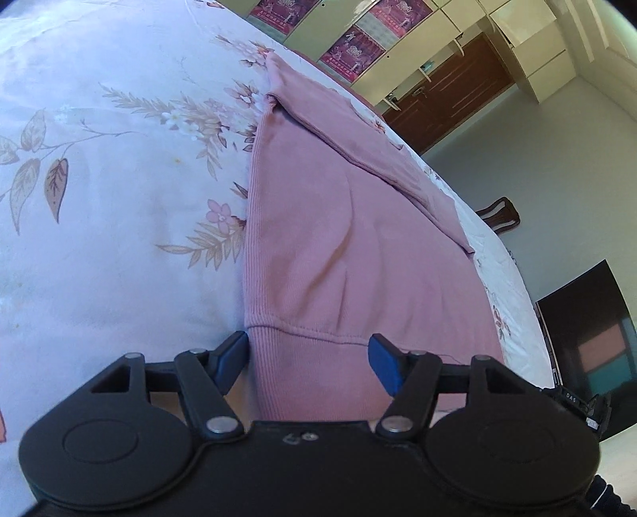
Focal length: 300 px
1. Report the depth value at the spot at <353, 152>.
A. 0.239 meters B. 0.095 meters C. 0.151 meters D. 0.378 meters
D.
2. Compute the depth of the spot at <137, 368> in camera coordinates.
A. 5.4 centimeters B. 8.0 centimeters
B.
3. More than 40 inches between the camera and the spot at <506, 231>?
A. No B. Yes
B.
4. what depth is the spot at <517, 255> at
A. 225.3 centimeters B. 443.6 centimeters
A.
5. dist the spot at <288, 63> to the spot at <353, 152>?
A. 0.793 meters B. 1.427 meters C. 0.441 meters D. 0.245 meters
D.
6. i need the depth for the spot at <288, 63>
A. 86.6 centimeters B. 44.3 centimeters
B.
